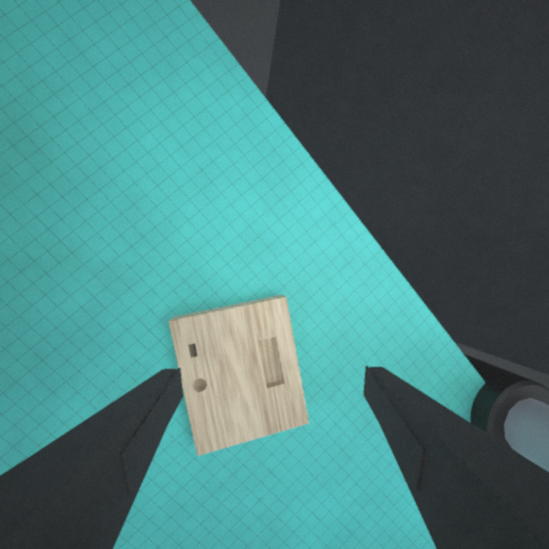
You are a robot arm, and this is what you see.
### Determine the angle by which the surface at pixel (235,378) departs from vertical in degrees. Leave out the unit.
90

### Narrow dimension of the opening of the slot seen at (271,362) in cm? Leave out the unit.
1.6

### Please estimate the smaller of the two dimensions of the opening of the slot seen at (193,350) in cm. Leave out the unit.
0.6

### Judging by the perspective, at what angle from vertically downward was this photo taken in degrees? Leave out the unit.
9

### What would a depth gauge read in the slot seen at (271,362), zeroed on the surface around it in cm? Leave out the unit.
0.7

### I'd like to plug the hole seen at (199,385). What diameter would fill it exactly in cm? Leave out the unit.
1.1

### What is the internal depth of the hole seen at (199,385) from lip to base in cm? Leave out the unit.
0.8

